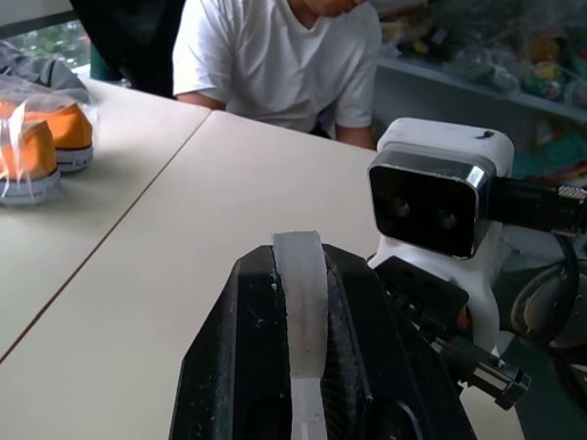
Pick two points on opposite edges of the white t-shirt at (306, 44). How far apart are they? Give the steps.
True span ≈ 43.9 cm
Endpoints: (183, 16), (375, 61)
Apparent span = √((375 − 183)² + (61 − 16)²) = 197 px
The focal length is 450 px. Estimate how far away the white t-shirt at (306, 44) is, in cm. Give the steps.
Distance = focal length × true span / apparent span = 450 × 43.9 / 197 = 100.3 cm
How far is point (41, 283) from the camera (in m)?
0.371
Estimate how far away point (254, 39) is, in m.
0.901
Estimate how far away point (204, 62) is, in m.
0.885
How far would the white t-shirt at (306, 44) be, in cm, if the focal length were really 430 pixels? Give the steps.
Distance = focal length × true span / apparent span = 430 × 43.9 / 197 = 95.8 cm
